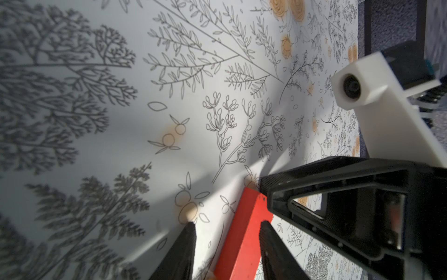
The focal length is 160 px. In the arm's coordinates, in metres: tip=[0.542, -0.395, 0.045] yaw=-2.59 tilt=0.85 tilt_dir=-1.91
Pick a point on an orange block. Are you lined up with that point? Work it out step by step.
Orange block: at (241, 237)
Going straight down, the gripper lands at: (210, 218)
Offset right in the picture ≈ 0.019 m
Offset up in the picture ≈ -0.014 m
Picture right, in the arm's axes = (cos(yaw), sin(yaw)) = (cos(-2.59), sin(-2.59)) = (-0.852, -0.524)
Picture up, in the arm's axes = (-sin(yaw), cos(yaw)) = (0.524, -0.852)
Move = offset right × picture right + offset up × picture up = 0.019 × (-0.852, -0.524) + (-0.014) × (0.524, -0.852) = (-0.024, 0.002) m
New position = tip + move = (0.542, -0.395) + (-0.024, 0.002) = (0.518, -0.393) m
Distance to move = √((-0.024)² + 0.002²) = 0.024 m
Lined up (within 0.02 m)? 0.024 ≥ 0.02, so no
